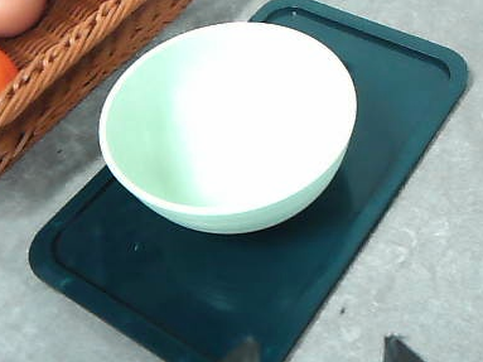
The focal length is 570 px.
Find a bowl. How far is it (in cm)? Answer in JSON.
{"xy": [225, 130], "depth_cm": 35.1}
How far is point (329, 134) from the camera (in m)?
0.313
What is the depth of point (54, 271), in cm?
31.9
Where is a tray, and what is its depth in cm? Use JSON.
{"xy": [186, 291], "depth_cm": 31.0}
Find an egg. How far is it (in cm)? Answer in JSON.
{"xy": [6, 1], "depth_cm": 39.1}
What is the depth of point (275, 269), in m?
0.313
